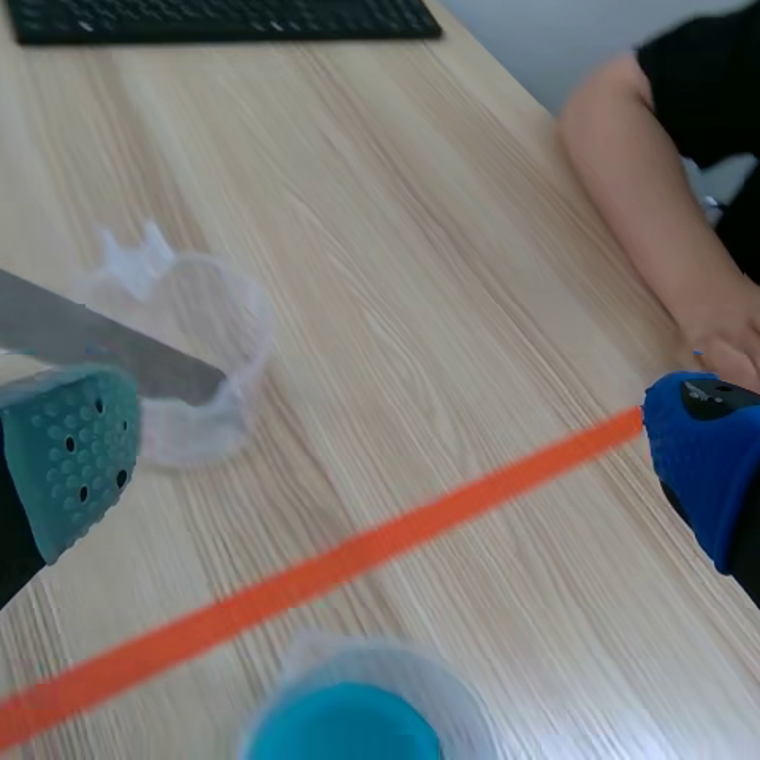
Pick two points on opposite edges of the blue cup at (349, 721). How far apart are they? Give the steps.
True span ≈ 6.8 cm
Opposite edges: (262, 721), (426, 721)
Span in the image = 426 - 262 = 164 px
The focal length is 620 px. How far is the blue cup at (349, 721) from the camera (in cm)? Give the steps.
Depth = focal length · true span / span in the image = 620 · 6.8 / 164 = 25.7 cm
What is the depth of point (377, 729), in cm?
26.4
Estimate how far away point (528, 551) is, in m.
0.359
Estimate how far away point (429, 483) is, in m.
0.370
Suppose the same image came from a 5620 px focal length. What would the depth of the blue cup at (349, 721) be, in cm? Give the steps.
Depth = focal length · true span / span in the image = 5620 · 6.8 / 164 = 233.0 cm
